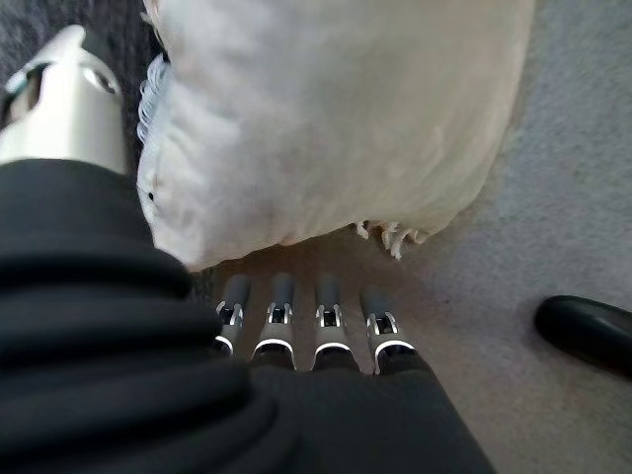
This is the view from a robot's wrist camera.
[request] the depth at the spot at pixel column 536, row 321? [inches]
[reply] 14.3 inches, roughly.
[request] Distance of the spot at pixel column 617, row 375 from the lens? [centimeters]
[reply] I'd say 33.9 centimeters.
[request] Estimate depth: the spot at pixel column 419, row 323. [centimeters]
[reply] Maybe 42.2 centimeters.
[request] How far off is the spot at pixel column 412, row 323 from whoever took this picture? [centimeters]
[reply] Around 42.4 centimeters.
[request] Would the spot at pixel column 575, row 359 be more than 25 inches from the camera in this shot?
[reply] no
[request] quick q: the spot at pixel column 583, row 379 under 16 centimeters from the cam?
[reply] no
